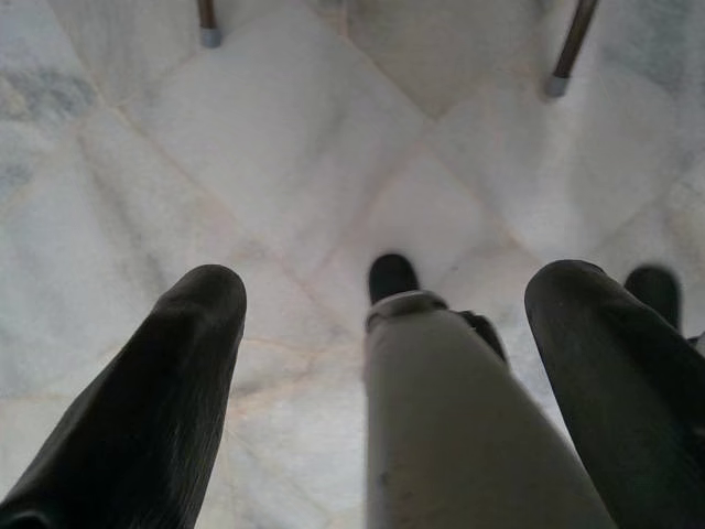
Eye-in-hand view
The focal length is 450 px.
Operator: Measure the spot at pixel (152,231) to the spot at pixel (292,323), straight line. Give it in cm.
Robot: 23.2 cm
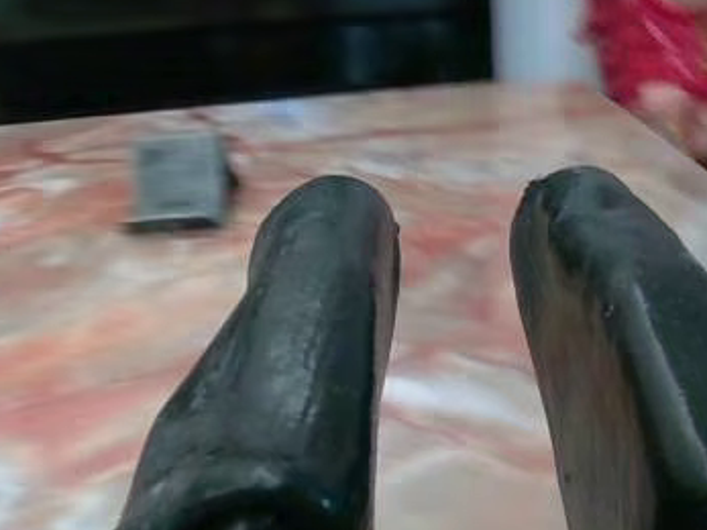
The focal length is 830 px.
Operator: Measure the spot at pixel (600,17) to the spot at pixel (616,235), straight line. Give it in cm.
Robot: 101.2 cm
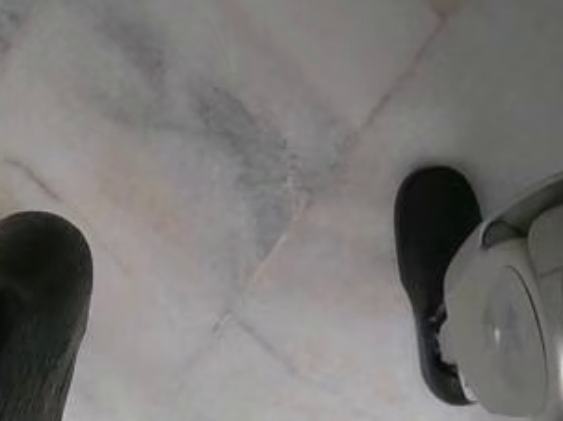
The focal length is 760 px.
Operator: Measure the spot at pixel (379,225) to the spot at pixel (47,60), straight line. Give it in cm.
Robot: 30.0 cm
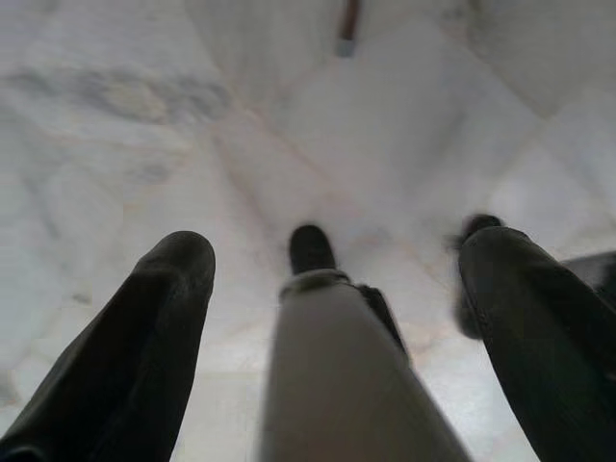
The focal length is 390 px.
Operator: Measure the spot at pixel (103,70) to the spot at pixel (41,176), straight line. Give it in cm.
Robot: 19.5 cm
